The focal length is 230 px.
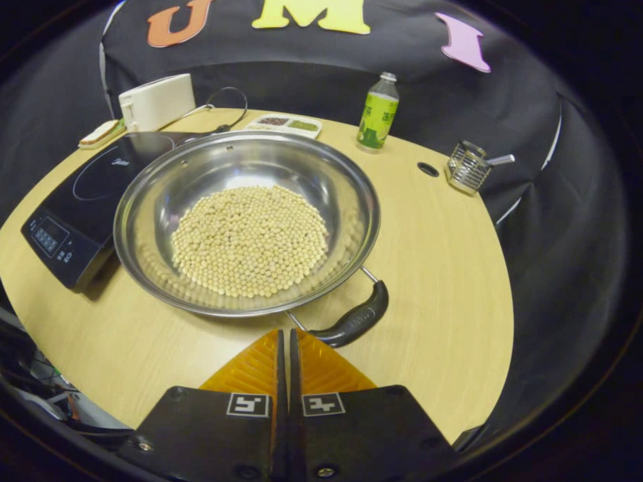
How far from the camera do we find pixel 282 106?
625mm

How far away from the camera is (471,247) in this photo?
0.336 meters

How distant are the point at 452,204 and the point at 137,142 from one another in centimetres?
63.0

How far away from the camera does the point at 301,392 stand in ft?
0.256

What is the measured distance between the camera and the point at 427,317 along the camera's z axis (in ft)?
0.791

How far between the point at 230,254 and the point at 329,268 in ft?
0.357

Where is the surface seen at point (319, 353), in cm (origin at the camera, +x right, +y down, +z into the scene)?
(0.1, 7.1, 11.5)

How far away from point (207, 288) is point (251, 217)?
0.382ft

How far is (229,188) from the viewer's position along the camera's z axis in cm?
30.0

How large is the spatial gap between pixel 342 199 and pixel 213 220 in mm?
165

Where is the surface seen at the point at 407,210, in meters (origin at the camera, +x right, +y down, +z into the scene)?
(0.144, -0.058, 0.362)

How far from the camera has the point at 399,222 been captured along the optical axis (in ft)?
1.110

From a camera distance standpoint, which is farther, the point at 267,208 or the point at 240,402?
the point at 267,208

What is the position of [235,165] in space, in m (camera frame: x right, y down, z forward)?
(-0.120, -0.126, 0.298)

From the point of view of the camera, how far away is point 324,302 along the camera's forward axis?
23.5cm

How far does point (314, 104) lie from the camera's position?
2.005 ft

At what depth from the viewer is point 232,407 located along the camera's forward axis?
5.6 centimetres

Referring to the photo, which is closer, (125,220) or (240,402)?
(240,402)

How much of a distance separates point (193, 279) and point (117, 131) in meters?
0.634

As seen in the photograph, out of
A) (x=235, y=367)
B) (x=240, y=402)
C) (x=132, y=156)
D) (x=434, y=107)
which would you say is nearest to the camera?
(x=240, y=402)

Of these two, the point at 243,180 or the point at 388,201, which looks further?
the point at 388,201

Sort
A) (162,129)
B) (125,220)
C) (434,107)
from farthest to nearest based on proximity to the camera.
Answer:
(434,107), (162,129), (125,220)

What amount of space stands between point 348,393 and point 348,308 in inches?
6.50
